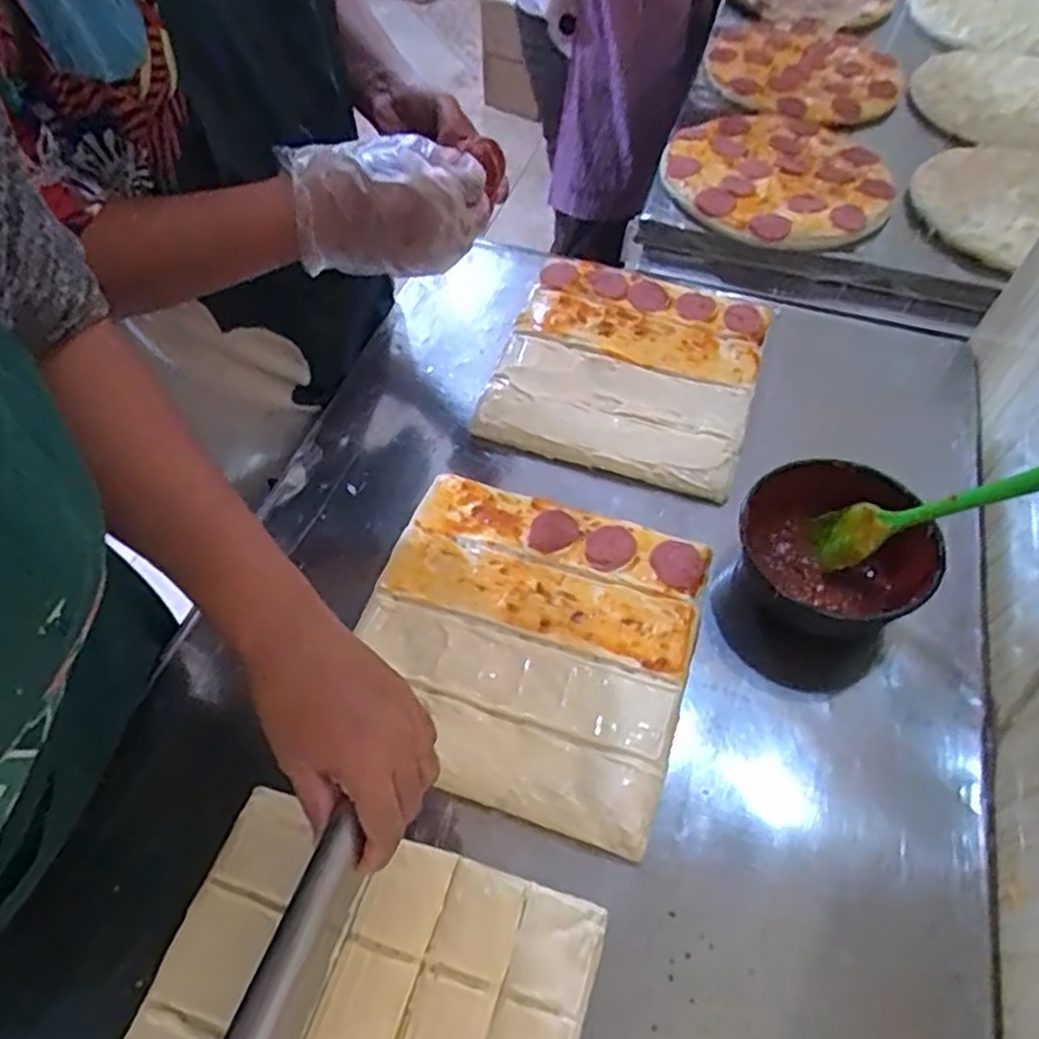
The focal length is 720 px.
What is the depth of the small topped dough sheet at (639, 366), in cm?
71.3
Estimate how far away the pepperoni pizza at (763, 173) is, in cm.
91.8
